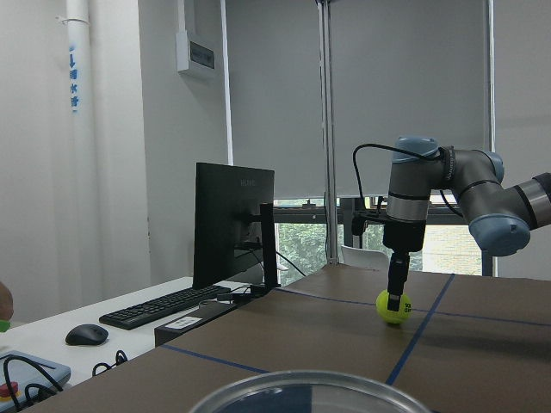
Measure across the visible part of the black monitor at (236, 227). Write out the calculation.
True size ≈ 31.3 cm
Edges: (235, 274), (238, 167)
Apparent size = √((238 − 235)² + (274 − 167)²) = 107 px
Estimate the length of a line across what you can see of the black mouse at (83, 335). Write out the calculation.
True size ≈ 10.0 cm
Edges: (67, 335), (108, 335)
Apparent size = 108 − 67 = 41 px
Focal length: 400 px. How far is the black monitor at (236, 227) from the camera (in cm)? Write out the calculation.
Depth = focal length × true size / apparent size = 400 × 31.3 / 107 = 117.0 cm
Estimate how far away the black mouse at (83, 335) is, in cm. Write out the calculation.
Depth = focal length × true size / apparent size = 400 × 10.0 / 41 = 97.6 cm
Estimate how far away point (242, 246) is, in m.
1.19
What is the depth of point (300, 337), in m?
0.74
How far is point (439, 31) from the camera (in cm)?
229.9
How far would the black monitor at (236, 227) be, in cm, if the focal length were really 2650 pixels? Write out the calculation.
Depth = focal length × true size / apparent size = 2650 × 31.3 / 107 = 775.2 cm
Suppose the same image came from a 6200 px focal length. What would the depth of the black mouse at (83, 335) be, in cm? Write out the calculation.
Depth = focal length × true size / apparent size = 6200 × 10.0 / 41 = 1512.2 cm
